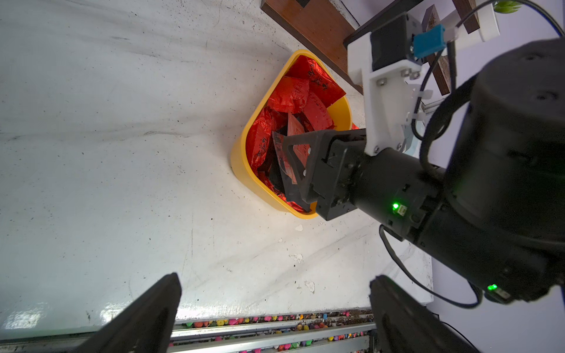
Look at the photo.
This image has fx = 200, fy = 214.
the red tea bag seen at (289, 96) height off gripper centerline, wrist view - 5.1cm up
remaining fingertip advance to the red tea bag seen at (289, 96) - 25.8cm
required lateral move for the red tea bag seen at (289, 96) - right
